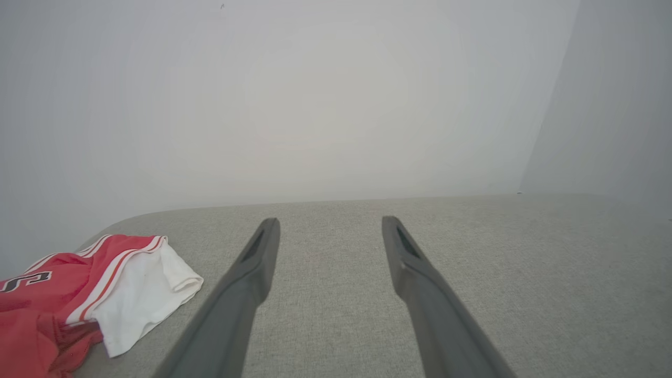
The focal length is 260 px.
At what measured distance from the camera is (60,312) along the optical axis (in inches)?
8.18

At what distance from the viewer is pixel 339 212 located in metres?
0.418

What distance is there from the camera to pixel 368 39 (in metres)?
0.514

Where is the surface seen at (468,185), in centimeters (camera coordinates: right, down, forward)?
(37.1, 1.1, 71.8)

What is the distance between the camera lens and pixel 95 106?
48.0cm

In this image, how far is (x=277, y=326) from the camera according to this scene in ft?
0.796

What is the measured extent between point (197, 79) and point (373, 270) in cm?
47.1

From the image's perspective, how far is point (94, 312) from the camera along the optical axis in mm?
218

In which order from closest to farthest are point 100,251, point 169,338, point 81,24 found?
point 169,338 < point 100,251 < point 81,24

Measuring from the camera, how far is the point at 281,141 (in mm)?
571

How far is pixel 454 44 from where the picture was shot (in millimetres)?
553

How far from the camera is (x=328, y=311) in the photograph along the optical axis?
0.837ft

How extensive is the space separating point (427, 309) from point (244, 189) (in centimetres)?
58.7

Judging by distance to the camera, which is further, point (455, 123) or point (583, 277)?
point (455, 123)

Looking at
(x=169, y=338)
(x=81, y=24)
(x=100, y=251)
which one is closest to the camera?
(x=169, y=338)

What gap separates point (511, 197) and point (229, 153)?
56.4 cm

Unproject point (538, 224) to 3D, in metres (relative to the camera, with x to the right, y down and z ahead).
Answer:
(0.303, 0.064, 0.376)

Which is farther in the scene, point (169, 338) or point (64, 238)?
point (64, 238)

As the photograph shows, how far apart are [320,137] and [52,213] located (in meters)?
0.642

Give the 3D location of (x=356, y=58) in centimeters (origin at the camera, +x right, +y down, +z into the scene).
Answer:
(4.3, -25.2, 52.6)

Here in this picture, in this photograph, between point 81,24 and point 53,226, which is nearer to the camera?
point 81,24

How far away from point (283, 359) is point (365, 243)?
167mm

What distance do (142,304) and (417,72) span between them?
1.988 feet
